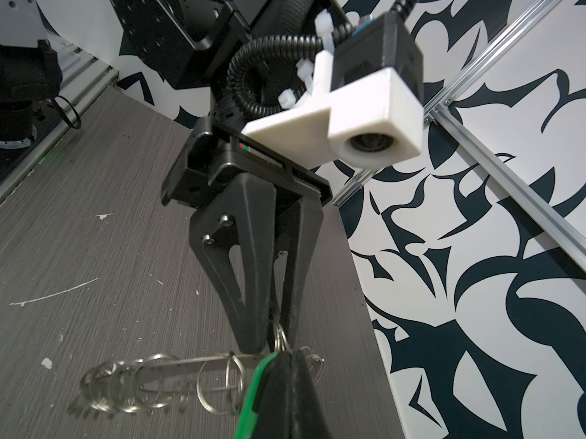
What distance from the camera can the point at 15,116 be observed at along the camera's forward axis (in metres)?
0.313

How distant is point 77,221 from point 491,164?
0.766 meters

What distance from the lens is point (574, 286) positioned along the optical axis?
1.337 ft

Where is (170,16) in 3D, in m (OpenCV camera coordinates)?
(-0.084, -0.131, 0.171)

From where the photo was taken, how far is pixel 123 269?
1.148ft

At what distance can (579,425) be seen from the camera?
1.182 feet

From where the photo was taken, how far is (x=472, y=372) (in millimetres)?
473

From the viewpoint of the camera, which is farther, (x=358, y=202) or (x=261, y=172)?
(x=358, y=202)

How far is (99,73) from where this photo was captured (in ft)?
1.773

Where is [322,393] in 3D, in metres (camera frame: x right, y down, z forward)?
(0.051, 0.286, 0.431)

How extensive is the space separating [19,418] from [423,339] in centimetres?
64.6

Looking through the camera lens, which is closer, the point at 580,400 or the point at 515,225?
the point at 580,400

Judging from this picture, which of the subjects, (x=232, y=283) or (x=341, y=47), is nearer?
(x=341, y=47)

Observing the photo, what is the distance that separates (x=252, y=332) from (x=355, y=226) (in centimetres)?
75.0

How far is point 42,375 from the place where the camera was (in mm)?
247

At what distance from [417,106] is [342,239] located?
700 mm

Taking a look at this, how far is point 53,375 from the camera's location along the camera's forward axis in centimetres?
25.2
